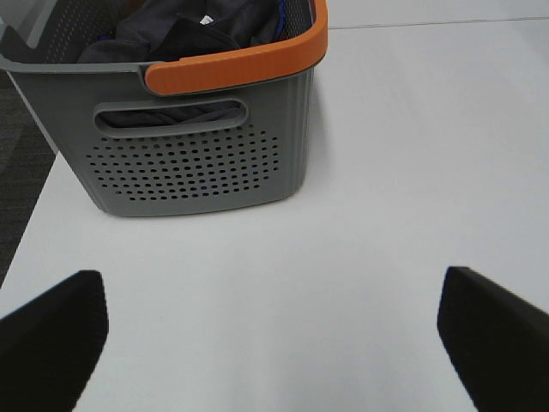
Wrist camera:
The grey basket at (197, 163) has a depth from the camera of 38.3 centimetres.
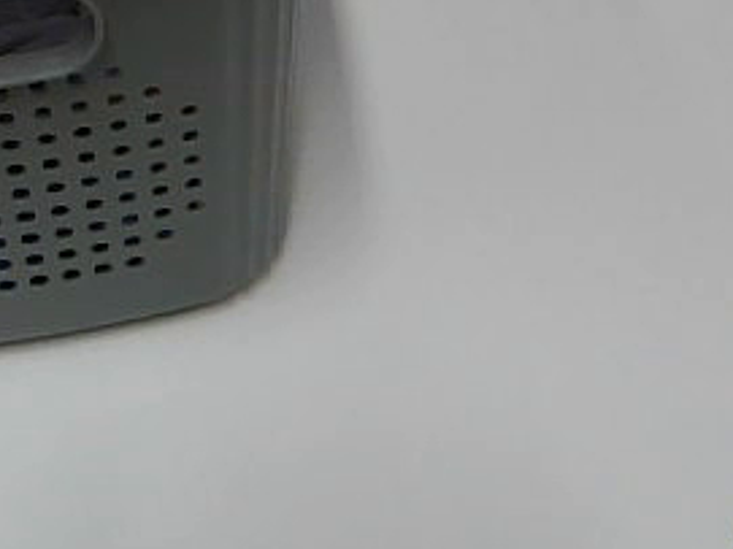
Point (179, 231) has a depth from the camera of 41.4 centimetres.
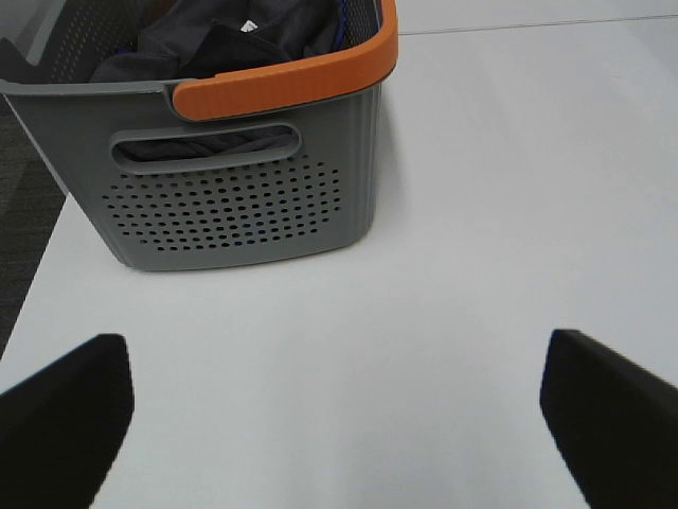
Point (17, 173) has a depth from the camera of 154.2 centimetres.
